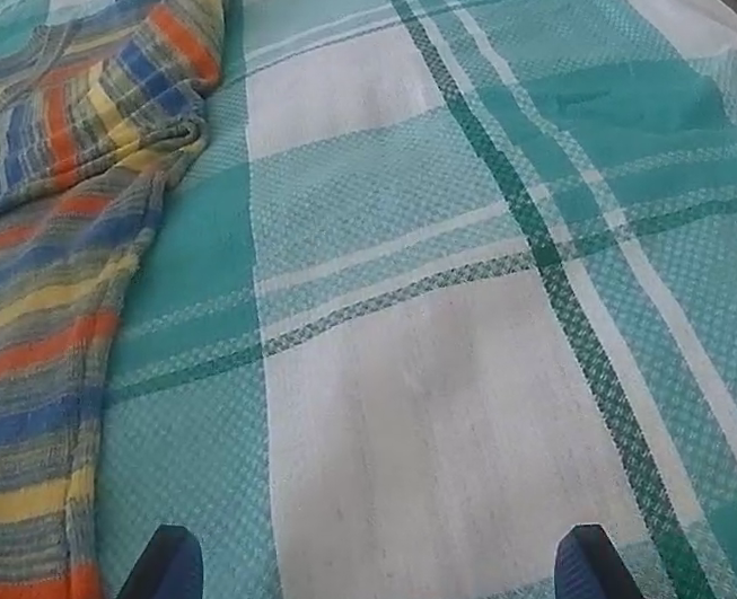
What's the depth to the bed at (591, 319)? 164 millimetres.
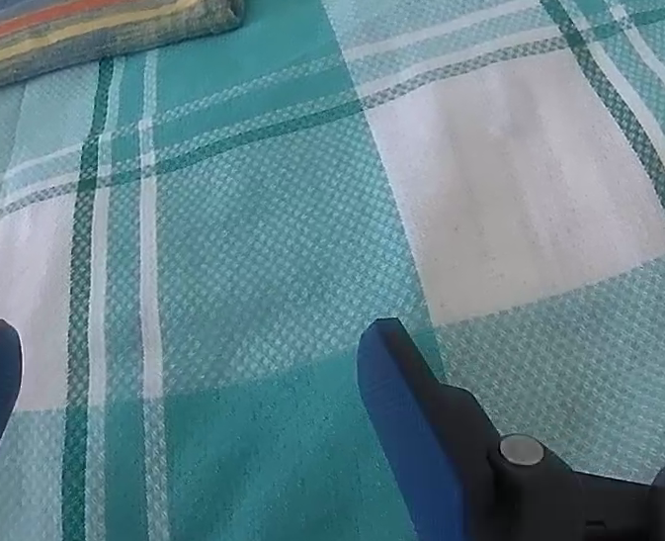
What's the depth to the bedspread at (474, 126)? 180 millimetres.
